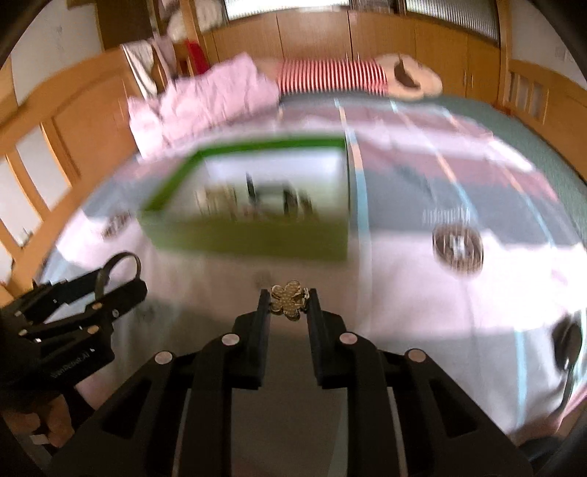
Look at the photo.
Query: Of the small gold flower-shaped brooch at (x=288, y=299) and the spot at (x=293, y=117), which sits deeper in the scene?
Options: the spot at (x=293, y=117) | the small gold flower-shaped brooch at (x=288, y=299)
Result: the spot at (x=293, y=117)
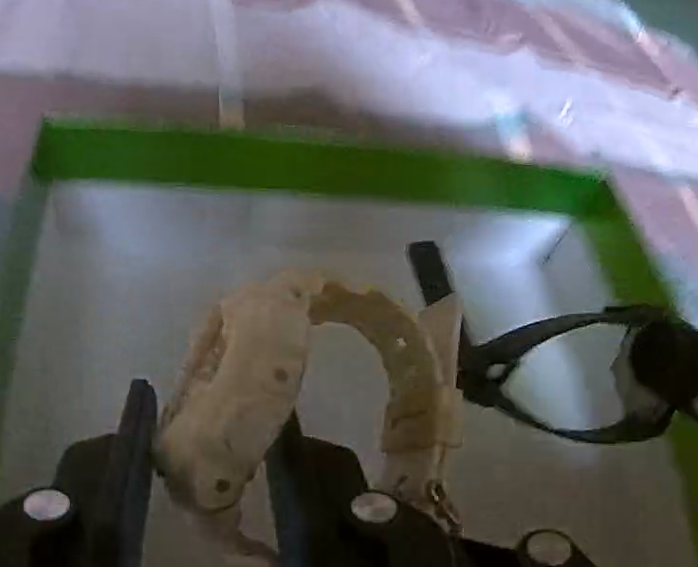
Query: Of the black watch at (x=529, y=382) and the cream watch at (x=396, y=339), which sits deeper in the scene?
Options: the black watch | the cream watch
Result: the black watch
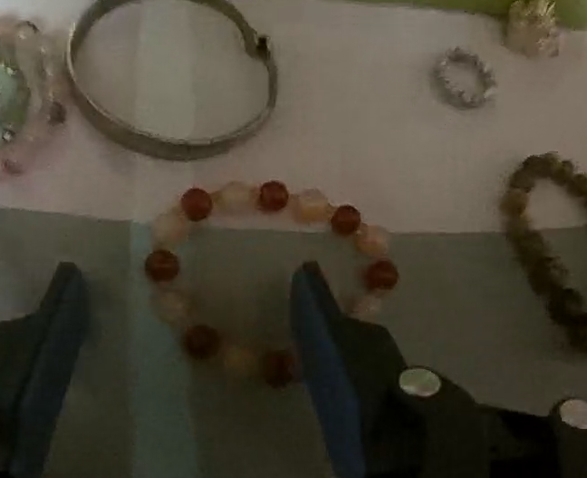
Query: Of the spot at (x=85, y=59) and the spot at (x=153, y=419), which sits deeper in the scene?
Options: the spot at (x=153, y=419) | the spot at (x=85, y=59)
Result: the spot at (x=85, y=59)
